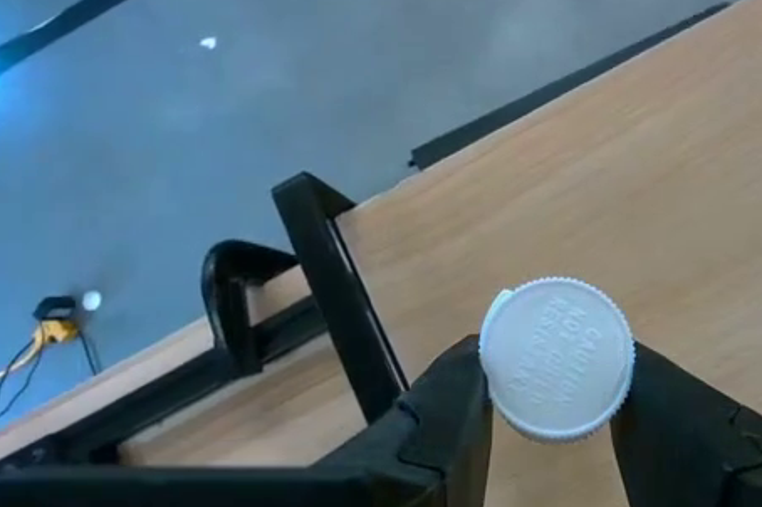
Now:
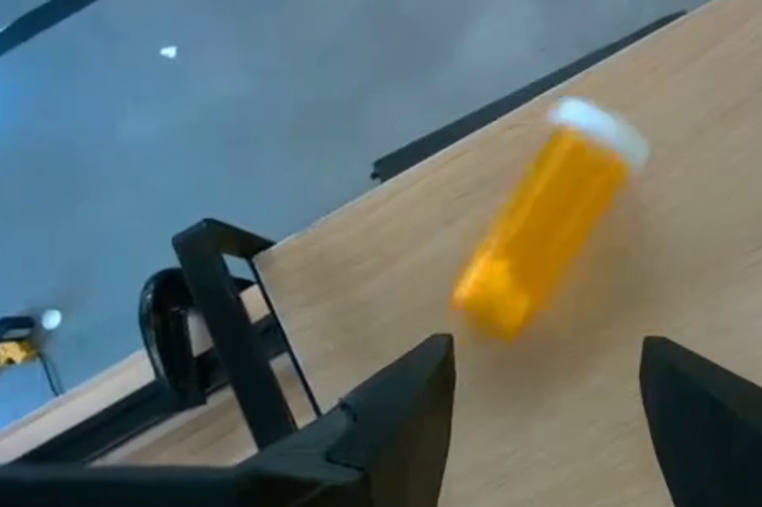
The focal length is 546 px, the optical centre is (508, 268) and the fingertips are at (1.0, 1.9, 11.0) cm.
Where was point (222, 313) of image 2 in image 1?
[321, 264]
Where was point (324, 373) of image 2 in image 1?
[404, 333]
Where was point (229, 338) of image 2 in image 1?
[325, 289]
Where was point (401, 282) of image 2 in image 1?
[482, 244]
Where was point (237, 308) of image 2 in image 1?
[333, 260]
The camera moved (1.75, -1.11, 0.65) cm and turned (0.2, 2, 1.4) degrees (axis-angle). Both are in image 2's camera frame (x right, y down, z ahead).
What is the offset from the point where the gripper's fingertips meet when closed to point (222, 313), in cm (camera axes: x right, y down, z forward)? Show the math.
Match in image 1: (321, 264)
Lens distortion: small
With the camera's turn undone = (321, 264) rotated by (-0.2, -2, -1.4) degrees = (299, 271)
Disparity in x = 299 − 222 = 77 px
Pixels from centre = 299 − 508 = -209 px
Depth = (focal length × move right − pixels from centre × move ahead) ÷ disparity = (546 × 1.75 − (-209) × 0.65) ÷ 77 = (955.5 − (-135.85)) ÷ 77 = 1091.35 ÷ 77 = 14.2 cm
Right of the camera = (x − centre x) × depth ÷ focal length = (222 − 508) × 14.2 ÷ 546 = -7.4 cm
Down from the camera = (y − centre y) × depth ÷ focal length = (313 − 268) × 14.2 ÷ 546 = 1.2 cm
Offset = (right, down, depth) − fingertips = (-7.4, 1.2, 14.2) − (1.0, 1.9, 11.0) = (-8.4, -0.7, 3.2) cm
Between the fingers? no
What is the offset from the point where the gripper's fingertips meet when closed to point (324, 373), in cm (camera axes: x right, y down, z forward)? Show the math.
Match in image 1: (404, 333)
Lens distortion: small
With the camera's turn undone = (404, 333) rotated by (-0.2, -2, -1.4) degrees = (386, 338)
Disparity in x = 386 − 324 = 62 px
Pixels from centre = 386 − 508 = -122 px
Depth = (focal length × move right − pixels from centre × move ahead) ÷ disparity = (546 × 1.75 − (-122) × 0.65) ÷ 62 = (955.5 − (-79.3)) ÷ 62 = 1034.8 ÷ 62 = 16.7 cm
Right of the camera = (x − centre x) × depth ÷ focal length = (324 − 508) × 16.7 ÷ 546 = -5.6 cm
Down from the camera = (y − centre y) × depth ÷ focal length = (373 − 268) × 16.7 ÷ 546 = 3.2 cm
Offset = (right, down, depth) − fingertips = (-5.6, 3.2, 16.7) − (1.0, 1.9, 11.0) = (-6.6, 1.3, 5.7) cm
Between the fingers? no
